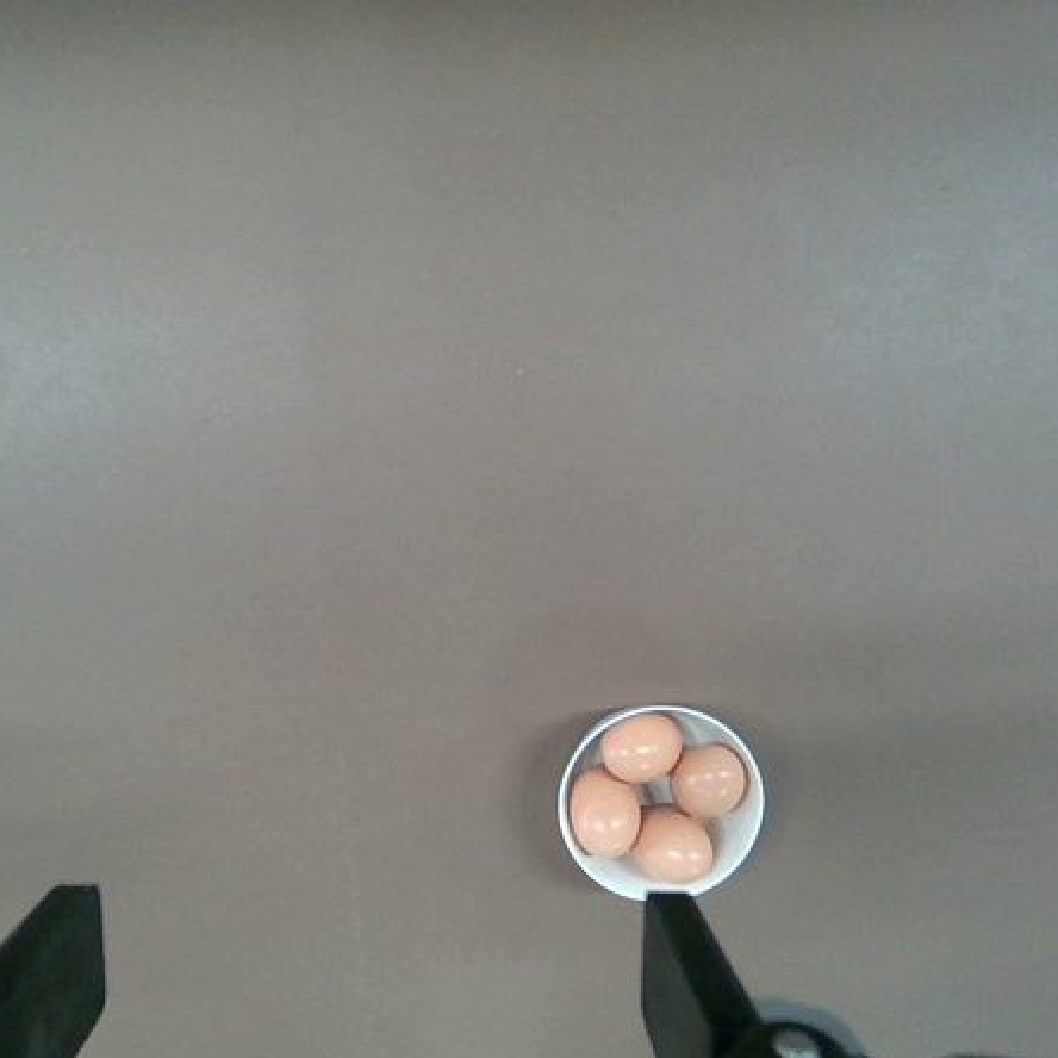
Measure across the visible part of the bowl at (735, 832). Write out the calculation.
Real size ≈ 12.1 cm
Opposite edges: (558, 803), (763, 803)
Apparent size = 763 - 558 = 205 px
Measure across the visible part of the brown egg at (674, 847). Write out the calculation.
Real size ≈ 4.2 cm
Opposite edges: (639, 835), (712, 860)
Apparent size = sqrt((712 - 639)^2 + (860 - 835)^2) = 77 px
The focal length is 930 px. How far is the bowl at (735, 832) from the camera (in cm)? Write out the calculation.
Distance = focal length * real size / apparent size = 930 * 12.1 / 205 = 54.9 cm
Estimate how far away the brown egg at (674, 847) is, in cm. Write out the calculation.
Distance = focal length * real size / apparent size = 930 * 4.2 / 77 = 50.7 cm
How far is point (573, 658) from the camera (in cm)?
56.7
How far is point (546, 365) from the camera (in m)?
0.545
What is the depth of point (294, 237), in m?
0.540
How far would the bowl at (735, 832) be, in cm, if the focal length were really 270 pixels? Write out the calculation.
Distance = focal length * real size / apparent size = 270 * 12.1 / 205 = 15.9 cm
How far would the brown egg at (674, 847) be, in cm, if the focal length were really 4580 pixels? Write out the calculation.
Distance = focal length * real size / apparent size = 4580 * 4.2 / 77 = 249.8 cm
